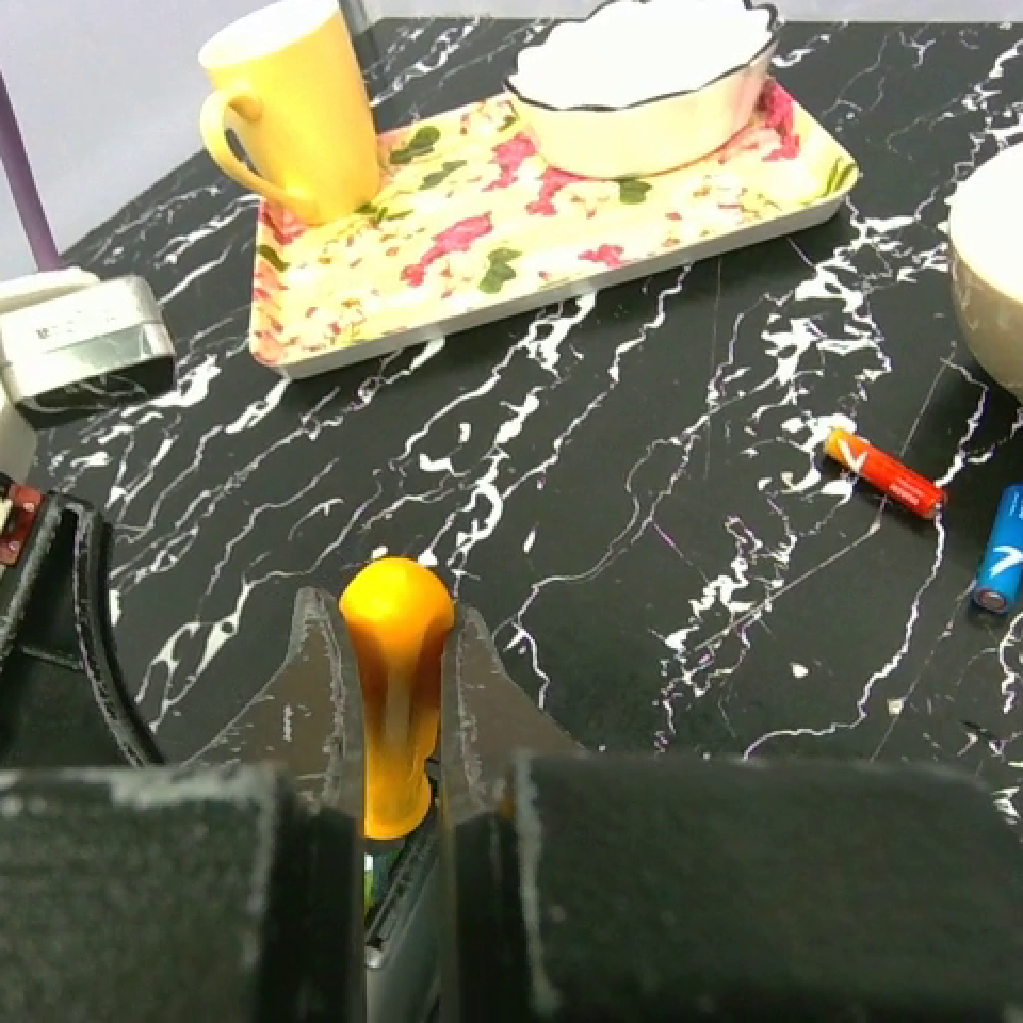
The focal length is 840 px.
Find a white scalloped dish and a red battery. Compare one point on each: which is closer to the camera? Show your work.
White scalloped dish: pixel (640, 62), depth: about 46.7 cm
Red battery: pixel (887, 474), depth: about 27.4 cm
Comparison: 27.4 < 46.7
Closer to the camera: red battery
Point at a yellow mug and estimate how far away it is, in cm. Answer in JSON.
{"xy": [280, 65], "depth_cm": 42.6}
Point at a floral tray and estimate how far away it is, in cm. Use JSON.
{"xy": [474, 235], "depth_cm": 44.5}
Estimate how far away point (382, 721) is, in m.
0.128
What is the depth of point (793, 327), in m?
0.343
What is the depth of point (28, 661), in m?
0.199
